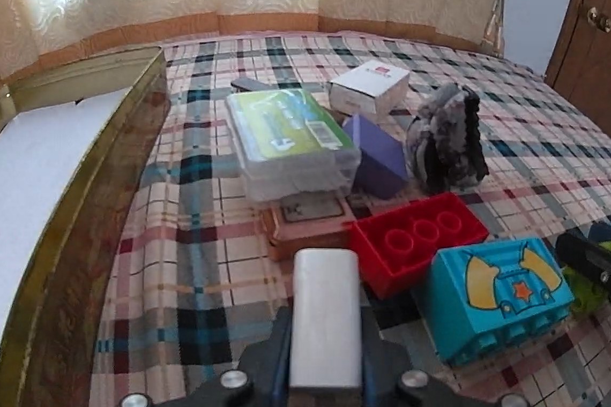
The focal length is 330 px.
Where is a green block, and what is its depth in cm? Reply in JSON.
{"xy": [585, 294], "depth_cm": 13.3}
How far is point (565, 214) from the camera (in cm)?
20.5
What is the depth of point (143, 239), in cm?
14.8
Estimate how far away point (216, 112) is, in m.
0.23
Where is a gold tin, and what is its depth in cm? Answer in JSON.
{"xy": [81, 243], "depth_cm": 11.0}
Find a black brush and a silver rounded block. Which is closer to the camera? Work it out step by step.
Black brush: at (451, 142), depth: about 16.9 cm
Silver rounded block: at (326, 292), depth: about 10.1 cm
Comparison: 10.1 < 16.9
Answer: silver rounded block
